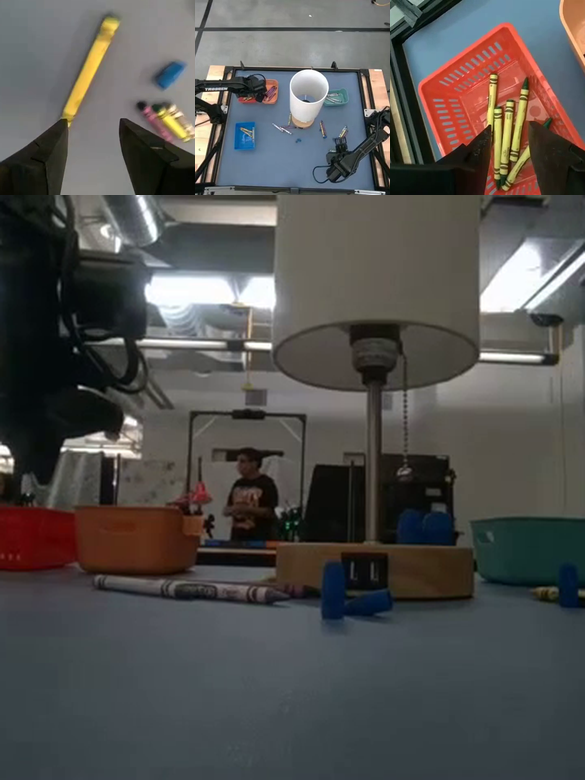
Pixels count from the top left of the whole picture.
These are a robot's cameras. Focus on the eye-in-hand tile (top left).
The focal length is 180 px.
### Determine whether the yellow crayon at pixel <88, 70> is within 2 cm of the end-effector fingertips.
Nope

